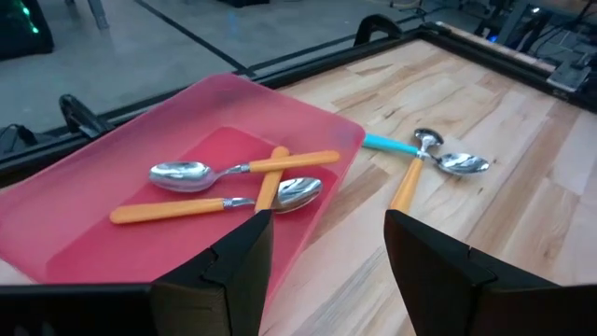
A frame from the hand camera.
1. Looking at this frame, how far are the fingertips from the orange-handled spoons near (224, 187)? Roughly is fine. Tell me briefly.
approx 22 centimetres
